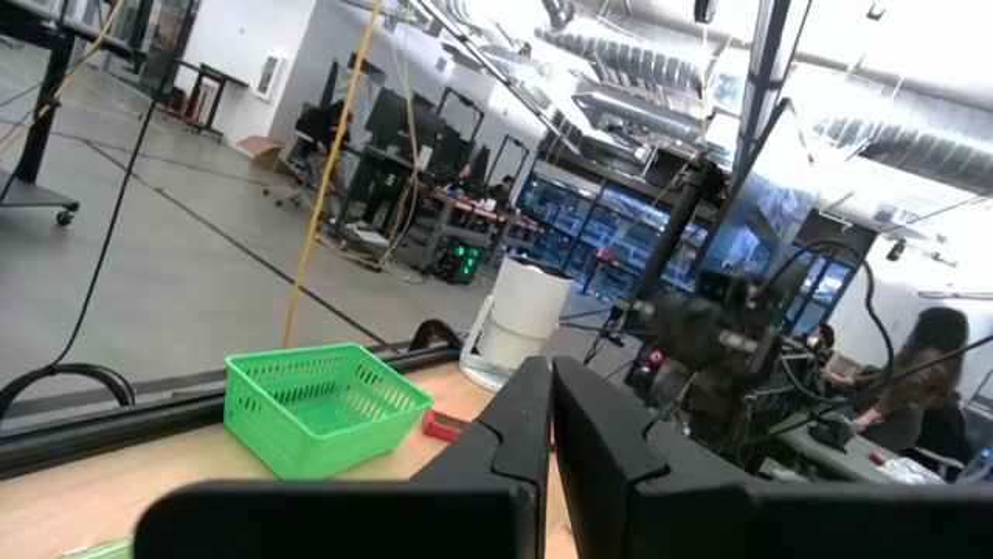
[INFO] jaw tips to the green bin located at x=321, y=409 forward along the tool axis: 30 centimeters
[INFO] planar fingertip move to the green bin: left by 18 centimeters, down by 21 centimeters
